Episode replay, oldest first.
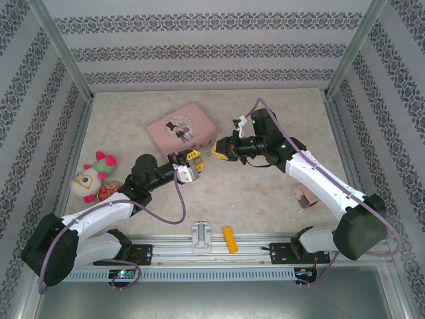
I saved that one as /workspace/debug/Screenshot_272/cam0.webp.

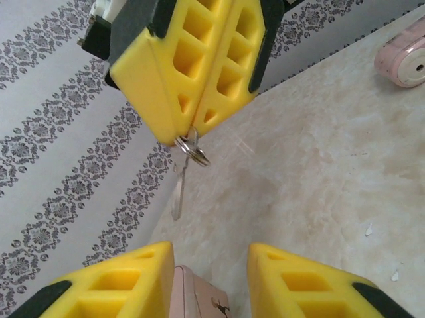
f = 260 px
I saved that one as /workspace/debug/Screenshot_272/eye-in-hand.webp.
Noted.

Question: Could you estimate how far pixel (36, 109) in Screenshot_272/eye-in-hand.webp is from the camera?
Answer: 56.5cm.

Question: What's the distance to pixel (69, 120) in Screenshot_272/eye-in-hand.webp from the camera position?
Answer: 60.6cm.

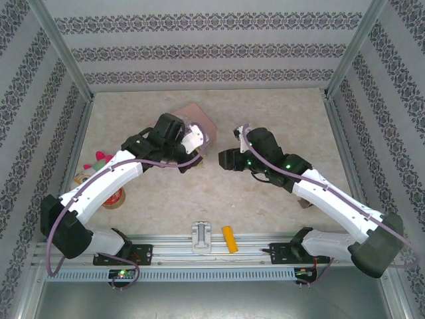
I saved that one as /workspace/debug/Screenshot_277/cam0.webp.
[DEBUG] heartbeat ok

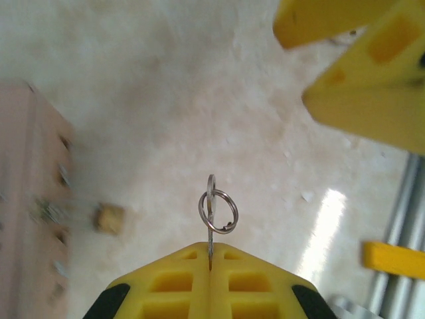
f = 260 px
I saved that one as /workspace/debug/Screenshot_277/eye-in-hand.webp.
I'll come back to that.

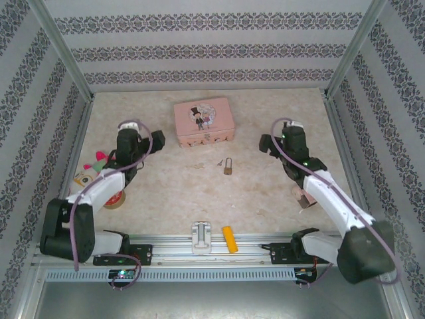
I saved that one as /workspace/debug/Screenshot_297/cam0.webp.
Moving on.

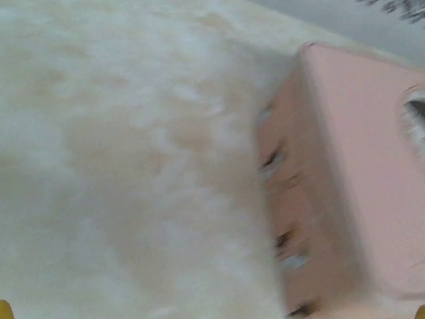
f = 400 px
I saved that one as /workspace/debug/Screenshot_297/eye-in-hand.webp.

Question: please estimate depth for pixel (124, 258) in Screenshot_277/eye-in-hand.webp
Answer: 28.5cm.

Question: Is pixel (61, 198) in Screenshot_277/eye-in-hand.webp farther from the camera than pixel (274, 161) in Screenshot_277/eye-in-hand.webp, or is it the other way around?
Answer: Pixel (274, 161) in Screenshot_277/eye-in-hand.webp.

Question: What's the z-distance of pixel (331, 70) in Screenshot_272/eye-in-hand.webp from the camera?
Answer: 53.6cm.

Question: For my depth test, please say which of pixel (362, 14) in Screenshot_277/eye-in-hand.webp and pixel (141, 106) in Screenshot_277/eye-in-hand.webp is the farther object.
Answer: Pixel (141, 106) in Screenshot_277/eye-in-hand.webp.

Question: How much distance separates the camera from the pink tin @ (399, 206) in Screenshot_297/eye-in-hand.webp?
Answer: 21.9cm.

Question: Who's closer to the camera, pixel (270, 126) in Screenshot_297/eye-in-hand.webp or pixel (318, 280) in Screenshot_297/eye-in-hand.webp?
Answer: Pixel (318, 280) in Screenshot_297/eye-in-hand.webp.

